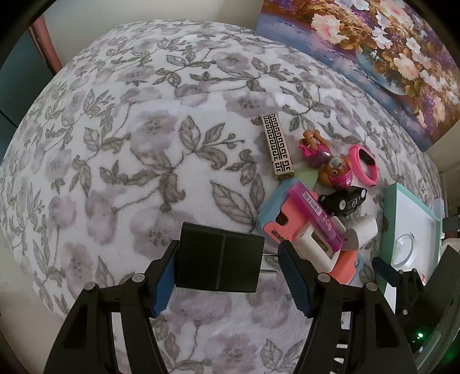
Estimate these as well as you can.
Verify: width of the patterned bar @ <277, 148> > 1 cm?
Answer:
yes
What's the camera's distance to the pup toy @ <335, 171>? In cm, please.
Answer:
In camera coordinates, the pup toy @ <335, 171> has a depth of 17.3 cm.
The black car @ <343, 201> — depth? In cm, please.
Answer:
In this image, the depth of the black car @ <343, 201> is roughly 15.7 cm.
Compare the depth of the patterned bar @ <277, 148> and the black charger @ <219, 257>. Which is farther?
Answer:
Comparing the black charger @ <219, 257> and the patterned bar @ <277, 148>, the more distant object is the patterned bar.
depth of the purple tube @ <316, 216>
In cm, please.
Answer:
The distance from the camera to the purple tube @ <316, 216> is 15.2 cm.
